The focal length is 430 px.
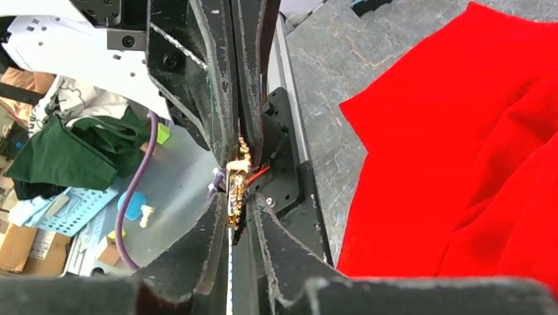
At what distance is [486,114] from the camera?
1.069ft

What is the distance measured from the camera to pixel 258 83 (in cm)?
14.8

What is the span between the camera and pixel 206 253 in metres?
0.089

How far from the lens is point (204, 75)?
15.9 cm

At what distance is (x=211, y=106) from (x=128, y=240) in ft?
1.899

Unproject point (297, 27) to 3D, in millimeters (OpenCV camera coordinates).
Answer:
(26, -197, 648)

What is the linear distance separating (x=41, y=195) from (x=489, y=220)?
2.587 ft

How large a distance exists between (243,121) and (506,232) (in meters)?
0.129

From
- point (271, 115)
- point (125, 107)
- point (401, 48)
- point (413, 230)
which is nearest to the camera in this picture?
point (413, 230)

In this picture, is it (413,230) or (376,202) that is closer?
(413,230)

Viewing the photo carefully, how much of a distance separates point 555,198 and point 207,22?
5.31 inches

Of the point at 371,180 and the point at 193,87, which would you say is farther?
the point at 371,180

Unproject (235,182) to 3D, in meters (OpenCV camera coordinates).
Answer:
(-0.015, 0.008, 0.141)

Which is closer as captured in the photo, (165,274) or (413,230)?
(165,274)

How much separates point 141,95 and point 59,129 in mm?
372

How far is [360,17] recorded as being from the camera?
0.541 metres

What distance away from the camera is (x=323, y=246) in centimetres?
38.6

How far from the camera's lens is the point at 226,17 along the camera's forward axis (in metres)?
0.148

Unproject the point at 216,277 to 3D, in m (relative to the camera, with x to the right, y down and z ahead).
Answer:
(-0.012, 0.022, 0.079)

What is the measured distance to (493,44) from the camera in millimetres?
365

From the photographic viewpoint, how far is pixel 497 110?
322mm

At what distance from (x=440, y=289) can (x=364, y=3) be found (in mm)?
536

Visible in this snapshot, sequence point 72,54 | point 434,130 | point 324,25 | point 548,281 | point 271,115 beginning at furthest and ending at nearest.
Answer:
point 324,25 > point 271,115 > point 72,54 > point 434,130 > point 548,281
